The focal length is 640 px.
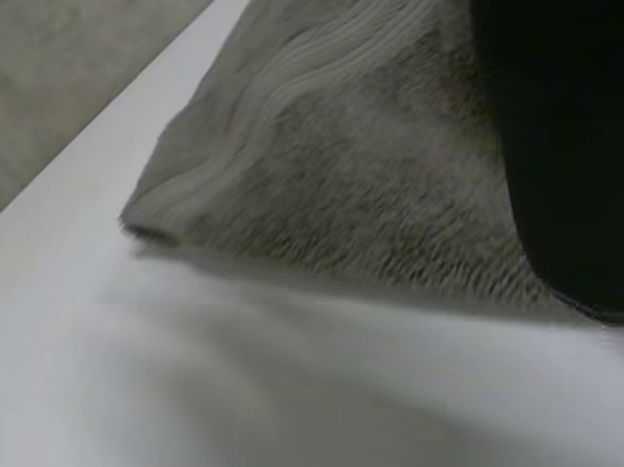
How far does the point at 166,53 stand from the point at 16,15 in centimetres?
15.3

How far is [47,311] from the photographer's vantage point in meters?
0.368

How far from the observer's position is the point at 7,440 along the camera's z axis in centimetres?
29.6

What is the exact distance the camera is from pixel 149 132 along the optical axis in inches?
20.09

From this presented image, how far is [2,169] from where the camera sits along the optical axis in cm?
54.6

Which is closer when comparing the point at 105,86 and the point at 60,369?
the point at 60,369

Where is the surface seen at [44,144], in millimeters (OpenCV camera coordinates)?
(-253, -84, 570)

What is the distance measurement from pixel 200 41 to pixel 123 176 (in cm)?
21.6

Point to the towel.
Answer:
[370, 142]

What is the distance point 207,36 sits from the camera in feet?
2.033

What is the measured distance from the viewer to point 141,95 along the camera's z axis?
1.904 feet

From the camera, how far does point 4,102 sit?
54.1 cm

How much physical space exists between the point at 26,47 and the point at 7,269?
0.762 ft

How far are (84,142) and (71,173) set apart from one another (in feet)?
0.165

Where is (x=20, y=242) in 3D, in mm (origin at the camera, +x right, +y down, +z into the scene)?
(-223, 7, 465)

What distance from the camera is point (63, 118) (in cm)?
58.2
